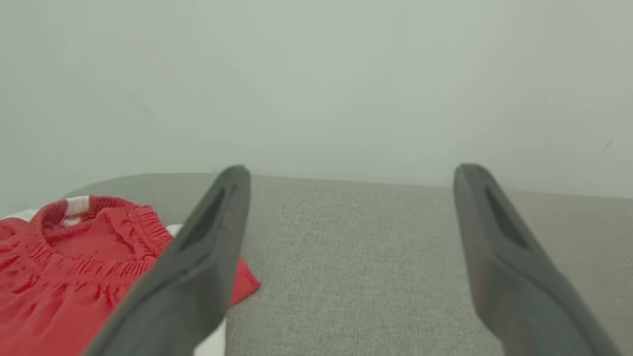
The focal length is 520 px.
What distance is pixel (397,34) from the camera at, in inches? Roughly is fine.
23
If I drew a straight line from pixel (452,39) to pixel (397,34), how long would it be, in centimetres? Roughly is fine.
6
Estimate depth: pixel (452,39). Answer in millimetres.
578
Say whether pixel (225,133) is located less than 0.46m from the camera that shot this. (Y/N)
N.
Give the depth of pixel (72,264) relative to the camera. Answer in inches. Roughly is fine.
12
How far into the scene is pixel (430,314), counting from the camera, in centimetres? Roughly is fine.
31
